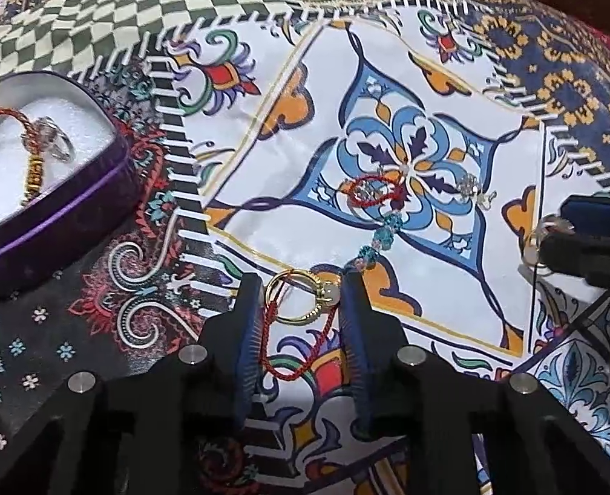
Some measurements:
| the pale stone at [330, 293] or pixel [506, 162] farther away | pixel [506, 162] |
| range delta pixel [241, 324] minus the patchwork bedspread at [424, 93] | -0.081 metres |
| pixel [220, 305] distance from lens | 0.126 metres |
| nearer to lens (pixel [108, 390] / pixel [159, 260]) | pixel [108, 390] |
